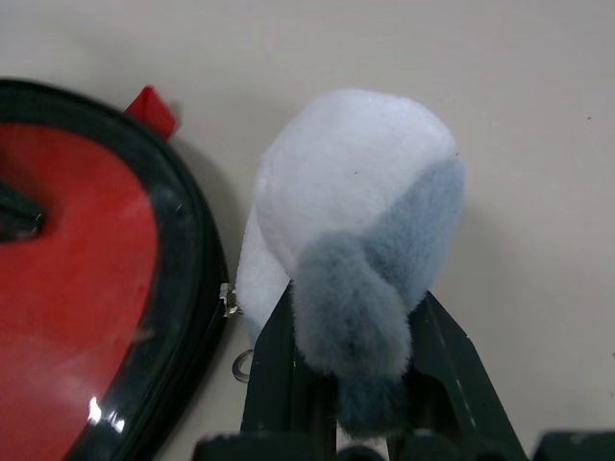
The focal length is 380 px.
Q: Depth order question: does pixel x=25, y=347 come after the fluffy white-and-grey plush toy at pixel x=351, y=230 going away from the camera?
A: yep
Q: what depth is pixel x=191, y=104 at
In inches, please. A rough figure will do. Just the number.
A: 8
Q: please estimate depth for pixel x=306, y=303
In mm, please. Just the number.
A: 62
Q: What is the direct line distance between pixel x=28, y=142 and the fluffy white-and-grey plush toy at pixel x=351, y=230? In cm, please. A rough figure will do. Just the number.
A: 16
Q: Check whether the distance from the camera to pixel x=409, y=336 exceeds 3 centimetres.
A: yep
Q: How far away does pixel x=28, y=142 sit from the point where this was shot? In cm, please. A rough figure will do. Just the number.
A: 16
